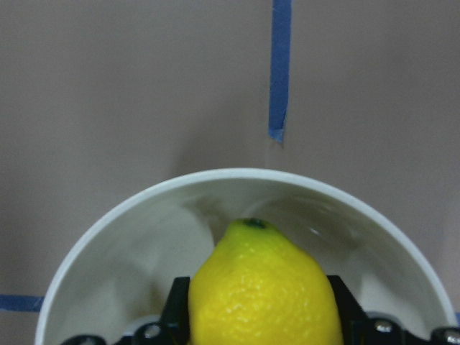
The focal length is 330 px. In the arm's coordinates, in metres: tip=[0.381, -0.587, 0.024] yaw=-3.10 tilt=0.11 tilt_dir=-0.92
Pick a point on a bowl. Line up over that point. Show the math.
Bowl: at (116, 276)
Spot straight below the gripper: (256, 292)
Gap right in the image ≈ -0.064 m
Gap up in the image ≈ 0.012 m
Image right, in the arm's axes = (cos(yaw), sin(yaw)) = (cos(-3.10), sin(-3.10)) = (-0.999, -0.042)
Image up, in the arm's axes = (-sin(yaw), cos(yaw)) = (0.042, -0.999)
Move = gap right × image right + gap up × image up = -0.064 × (-0.999, -0.042) + 0.012 × (0.042, -0.999) = (0.064, -0.009) m
Target = tip + move = (0.381, -0.587) + (0.064, -0.009) = (0.445, -0.596) m
Distance to move = √(0.064² + (-0.009)²) = 0.065 m
Already lined up (within 0.02 m)? 0.065 ≥ 0.02, so no
